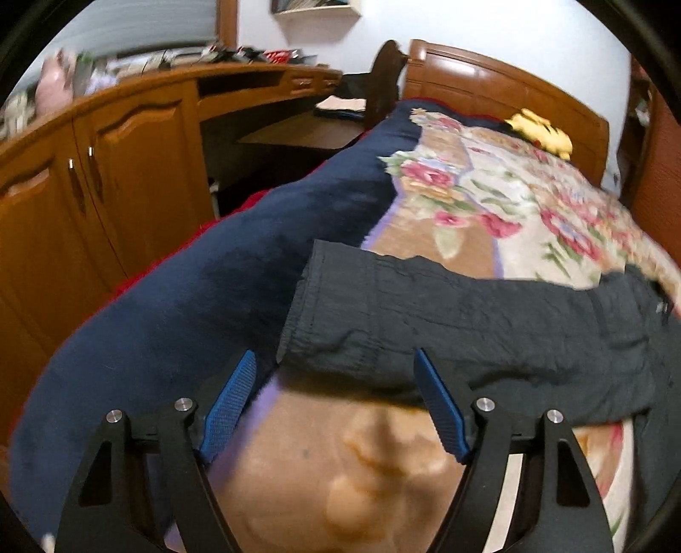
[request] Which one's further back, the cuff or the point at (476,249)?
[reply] The point at (476,249) is further away.
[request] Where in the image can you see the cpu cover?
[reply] I don't see any cpu cover in this image.
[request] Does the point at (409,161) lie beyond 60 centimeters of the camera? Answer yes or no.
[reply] No
